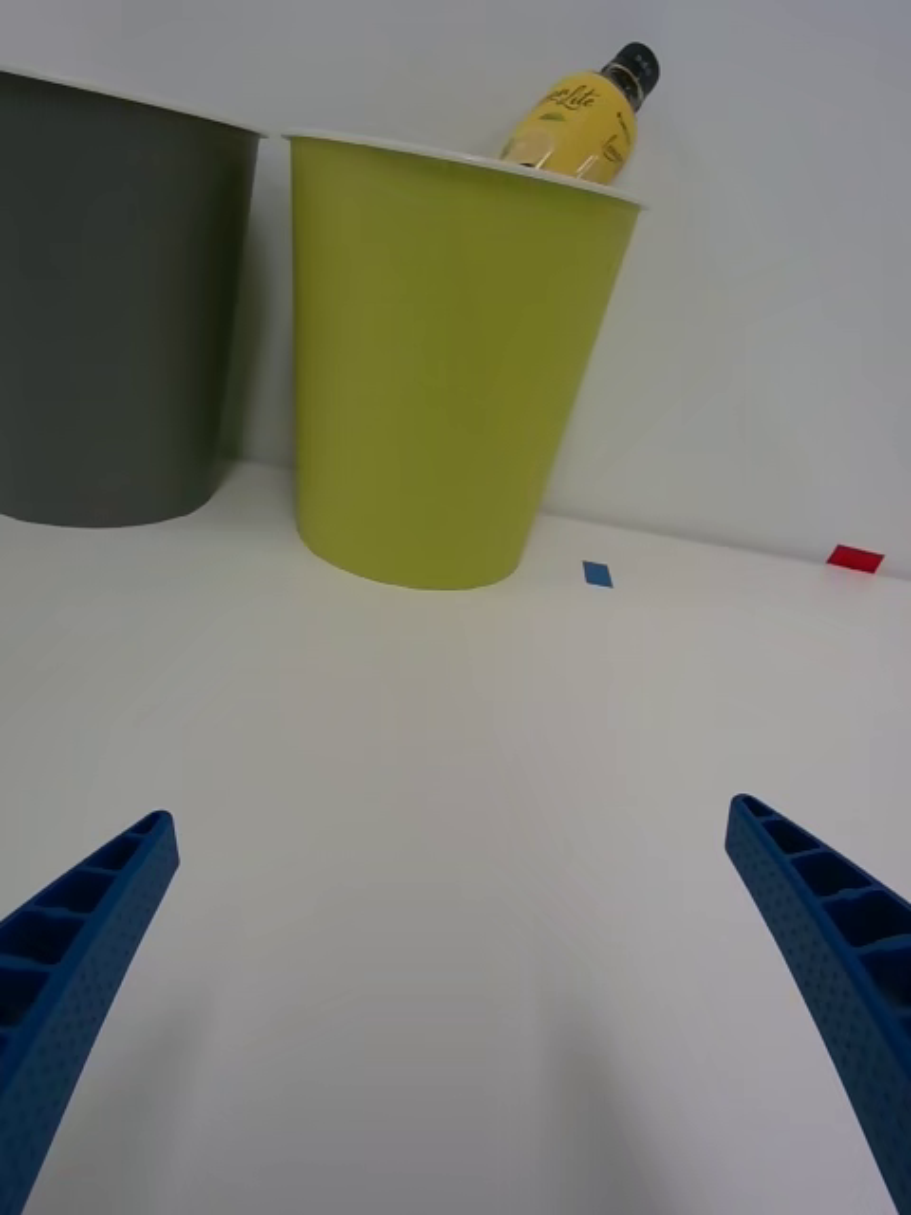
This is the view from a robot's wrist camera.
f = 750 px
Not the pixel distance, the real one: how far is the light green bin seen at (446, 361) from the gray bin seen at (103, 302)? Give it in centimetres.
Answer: 18.4 centimetres
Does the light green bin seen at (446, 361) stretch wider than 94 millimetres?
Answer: yes
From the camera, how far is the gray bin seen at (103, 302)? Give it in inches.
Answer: 15.3 inches
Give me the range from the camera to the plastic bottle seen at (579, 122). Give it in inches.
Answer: 16.7 inches
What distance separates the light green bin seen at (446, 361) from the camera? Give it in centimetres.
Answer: 38.5 centimetres
